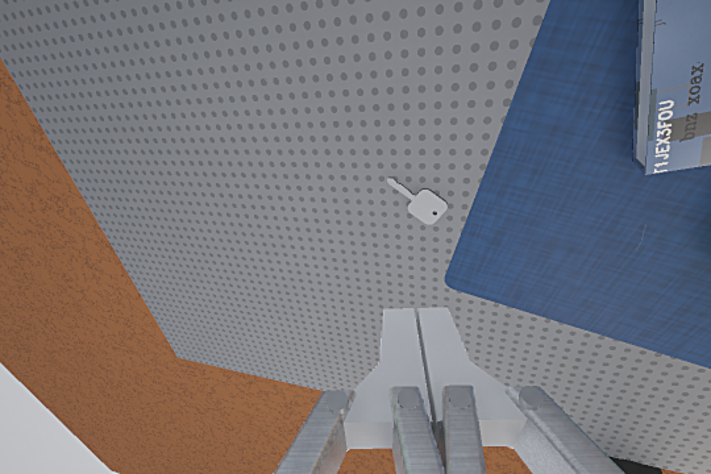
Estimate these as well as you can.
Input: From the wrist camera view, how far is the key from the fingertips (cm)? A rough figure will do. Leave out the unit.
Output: 20
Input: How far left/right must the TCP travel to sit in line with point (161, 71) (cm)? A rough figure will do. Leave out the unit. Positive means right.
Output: -19
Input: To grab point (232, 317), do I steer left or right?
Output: left
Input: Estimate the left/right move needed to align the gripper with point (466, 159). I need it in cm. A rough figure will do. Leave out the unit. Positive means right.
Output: 7
